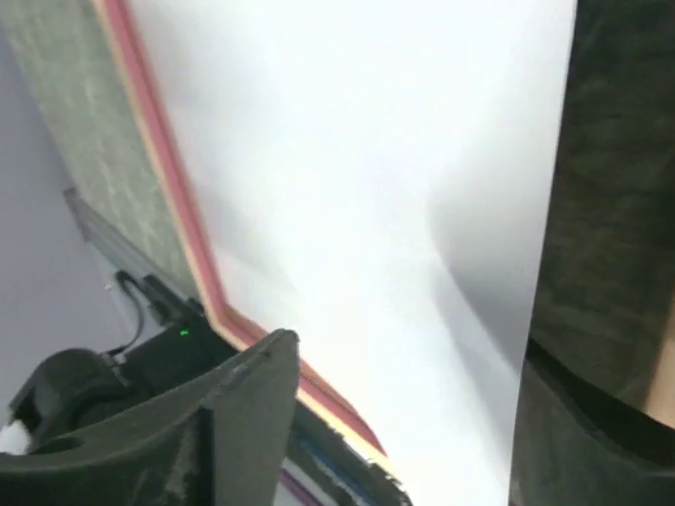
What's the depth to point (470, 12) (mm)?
146 millimeters

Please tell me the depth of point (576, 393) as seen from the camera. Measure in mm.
92 millimeters

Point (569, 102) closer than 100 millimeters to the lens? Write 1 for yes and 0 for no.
0

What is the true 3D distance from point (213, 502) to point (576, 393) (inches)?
2.5 inches

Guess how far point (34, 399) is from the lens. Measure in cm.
49.0 centimeters

